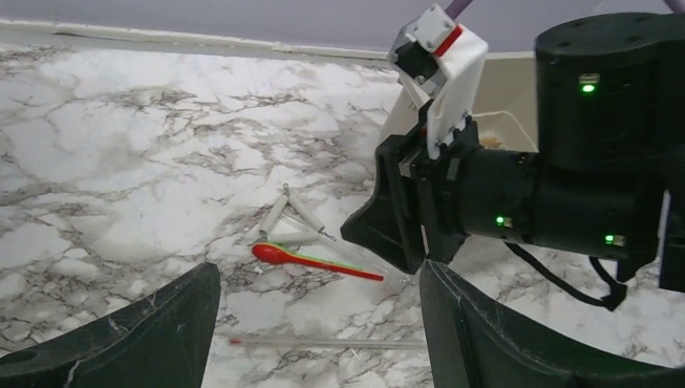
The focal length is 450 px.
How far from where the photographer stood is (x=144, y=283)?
40.8 cm

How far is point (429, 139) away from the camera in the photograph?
271mm

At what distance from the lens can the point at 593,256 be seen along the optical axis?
250mm

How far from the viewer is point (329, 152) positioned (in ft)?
1.89

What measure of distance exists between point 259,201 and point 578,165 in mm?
344

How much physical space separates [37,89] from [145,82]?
0.11 meters

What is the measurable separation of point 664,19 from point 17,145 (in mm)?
514

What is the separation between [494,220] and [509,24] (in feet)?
2.10

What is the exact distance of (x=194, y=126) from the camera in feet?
1.72

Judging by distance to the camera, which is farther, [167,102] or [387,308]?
[167,102]

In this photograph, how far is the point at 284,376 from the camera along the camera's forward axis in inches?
16.04

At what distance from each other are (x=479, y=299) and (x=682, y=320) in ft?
2.40

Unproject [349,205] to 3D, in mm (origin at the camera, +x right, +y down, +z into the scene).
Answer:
(9, 14, 542)

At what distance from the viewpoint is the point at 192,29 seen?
605mm

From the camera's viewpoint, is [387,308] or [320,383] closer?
[320,383]

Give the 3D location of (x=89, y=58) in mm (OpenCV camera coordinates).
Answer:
(-289, -155, 523)

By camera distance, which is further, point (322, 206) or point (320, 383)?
point (322, 206)

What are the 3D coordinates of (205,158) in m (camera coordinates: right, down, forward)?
(-0.152, -0.038, 0.505)

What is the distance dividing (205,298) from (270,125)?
1.489 ft

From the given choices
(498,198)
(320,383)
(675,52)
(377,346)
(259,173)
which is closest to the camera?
(675,52)

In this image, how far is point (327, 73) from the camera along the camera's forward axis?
657 millimetres

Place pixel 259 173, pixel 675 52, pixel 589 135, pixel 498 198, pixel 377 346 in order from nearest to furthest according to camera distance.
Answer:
pixel 675 52, pixel 589 135, pixel 498 198, pixel 377 346, pixel 259 173

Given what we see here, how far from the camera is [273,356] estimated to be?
1.358ft
